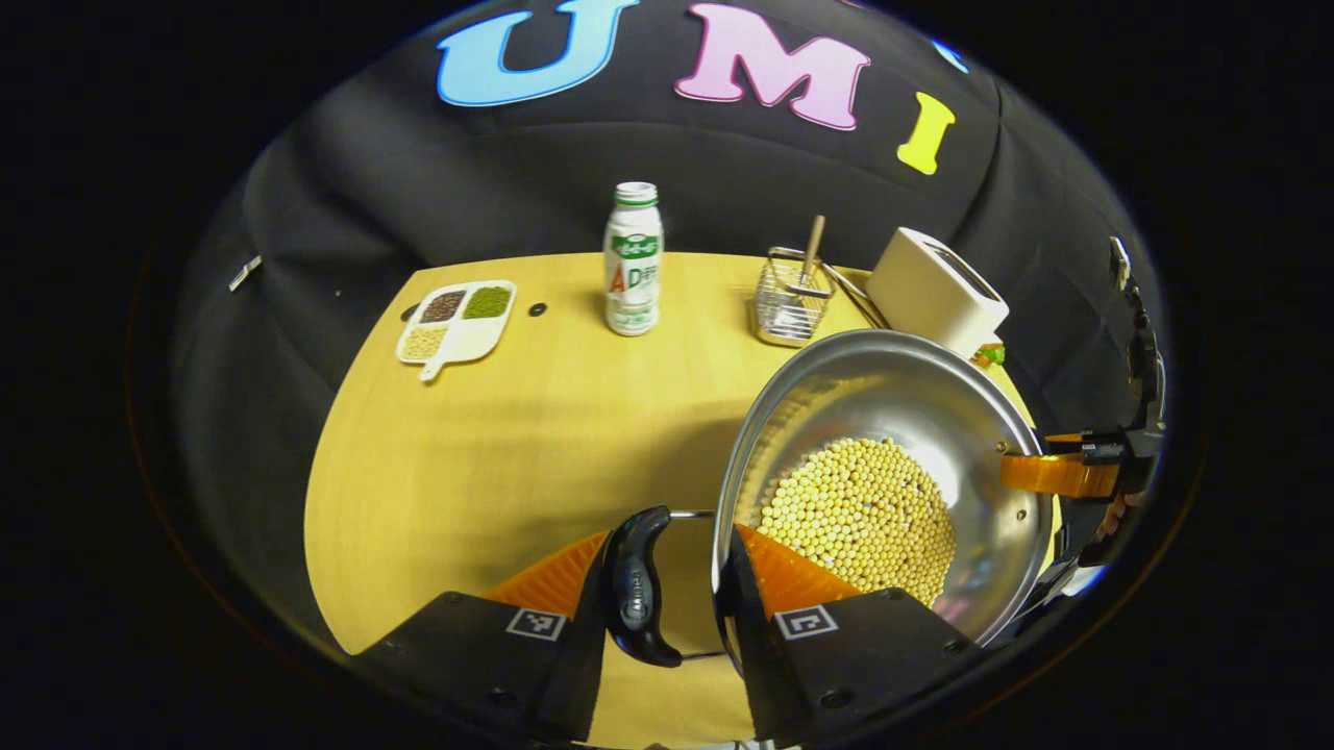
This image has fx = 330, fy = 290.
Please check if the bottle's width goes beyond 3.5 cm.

yes

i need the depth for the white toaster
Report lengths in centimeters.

33.6

